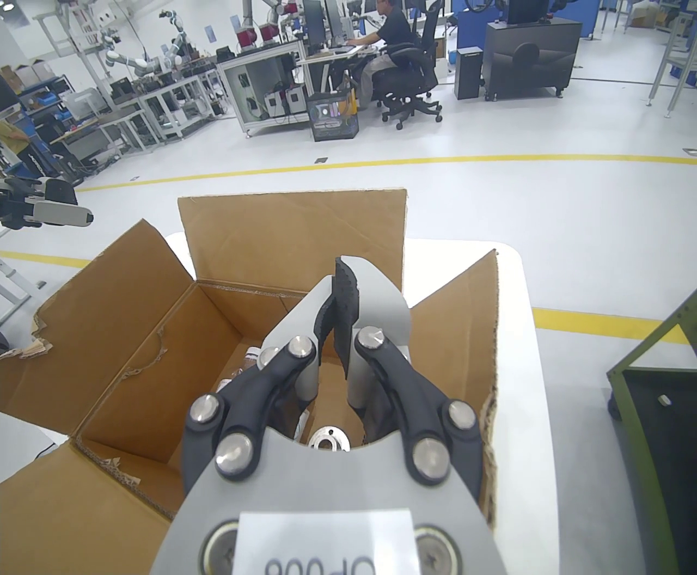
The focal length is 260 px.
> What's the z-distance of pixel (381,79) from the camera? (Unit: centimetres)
210.9 cm
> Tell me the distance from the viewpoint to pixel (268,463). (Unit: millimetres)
56 mm
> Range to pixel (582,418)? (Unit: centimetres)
69.8 cm
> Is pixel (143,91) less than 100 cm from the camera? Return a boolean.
false
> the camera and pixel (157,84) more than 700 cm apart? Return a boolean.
false
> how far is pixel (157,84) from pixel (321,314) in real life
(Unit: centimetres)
531.5 cm
